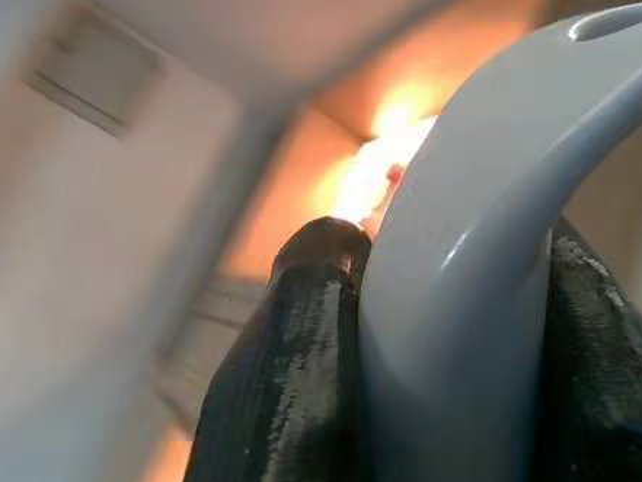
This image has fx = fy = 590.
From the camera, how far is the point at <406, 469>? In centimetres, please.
6.3 centimetres
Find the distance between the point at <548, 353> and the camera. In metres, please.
0.064 metres
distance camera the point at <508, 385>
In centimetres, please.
6.1 centimetres
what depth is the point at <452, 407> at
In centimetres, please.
6.1 centimetres
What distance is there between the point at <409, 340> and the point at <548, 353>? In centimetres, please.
1.6 centimetres
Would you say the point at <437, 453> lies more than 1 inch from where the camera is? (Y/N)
Y
